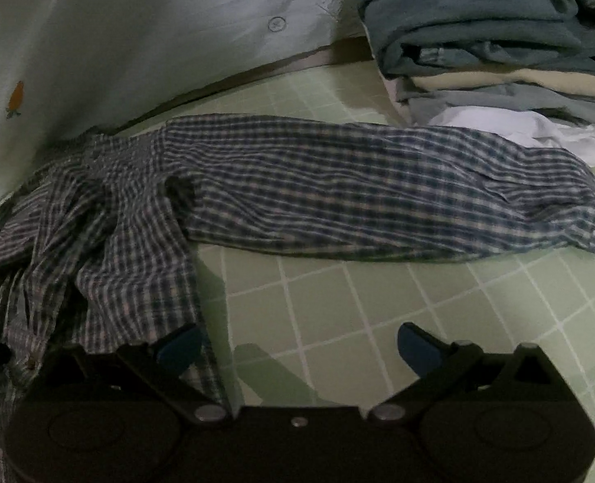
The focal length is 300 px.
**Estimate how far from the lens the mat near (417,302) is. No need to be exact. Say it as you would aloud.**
Sixteen centimetres.

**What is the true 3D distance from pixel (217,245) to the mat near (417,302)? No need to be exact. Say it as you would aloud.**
Fourteen centimetres.

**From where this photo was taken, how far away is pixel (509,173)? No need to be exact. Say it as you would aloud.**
Eighteen centimetres.

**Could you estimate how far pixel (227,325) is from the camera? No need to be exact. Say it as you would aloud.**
Seventeen centimetres.

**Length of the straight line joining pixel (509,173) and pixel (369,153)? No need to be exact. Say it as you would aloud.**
Eleven centimetres.

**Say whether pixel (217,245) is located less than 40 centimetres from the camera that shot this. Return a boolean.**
True

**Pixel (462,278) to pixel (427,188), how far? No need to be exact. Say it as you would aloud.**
Six centimetres.

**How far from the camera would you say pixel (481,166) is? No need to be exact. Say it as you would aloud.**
Nineteen centimetres.

